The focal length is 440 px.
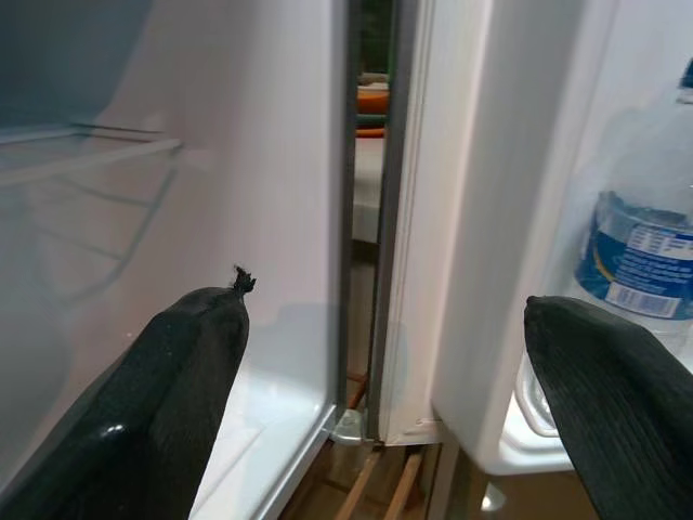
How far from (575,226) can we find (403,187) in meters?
0.093

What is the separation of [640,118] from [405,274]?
13.9 cm

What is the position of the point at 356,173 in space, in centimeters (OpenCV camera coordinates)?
(0.4, -5.1, 25.7)

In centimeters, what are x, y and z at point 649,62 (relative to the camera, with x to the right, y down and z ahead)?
(14.0, -9.3, 20.6)

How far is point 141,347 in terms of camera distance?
6.8 cm

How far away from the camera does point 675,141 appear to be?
19.8 centimetres

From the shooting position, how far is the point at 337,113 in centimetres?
24.4

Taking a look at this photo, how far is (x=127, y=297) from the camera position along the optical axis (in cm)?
35.6

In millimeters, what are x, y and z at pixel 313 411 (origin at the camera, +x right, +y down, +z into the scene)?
(-27, 110, 325)

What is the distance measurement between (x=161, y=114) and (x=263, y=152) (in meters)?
0.076

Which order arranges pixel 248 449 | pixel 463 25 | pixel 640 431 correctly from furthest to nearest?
1. pixel 248 449
2. pixel 463 25
3. pixel 640 431

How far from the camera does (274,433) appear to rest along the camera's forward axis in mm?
305

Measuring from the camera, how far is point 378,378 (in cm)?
30.9

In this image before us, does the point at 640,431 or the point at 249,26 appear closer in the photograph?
the point at 640,431

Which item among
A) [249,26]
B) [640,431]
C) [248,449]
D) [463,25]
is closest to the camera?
[640,431]

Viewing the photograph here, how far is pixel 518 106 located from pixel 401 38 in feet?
0.231

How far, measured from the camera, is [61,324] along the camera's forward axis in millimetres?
323

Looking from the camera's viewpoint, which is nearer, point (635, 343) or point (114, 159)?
point (635, 343)

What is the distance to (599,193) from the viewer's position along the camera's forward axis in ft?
0.718

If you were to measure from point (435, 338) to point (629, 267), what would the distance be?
0.106 metres

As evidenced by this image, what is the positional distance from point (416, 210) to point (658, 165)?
0.114 meters

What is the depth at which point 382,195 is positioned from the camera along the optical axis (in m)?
0.253
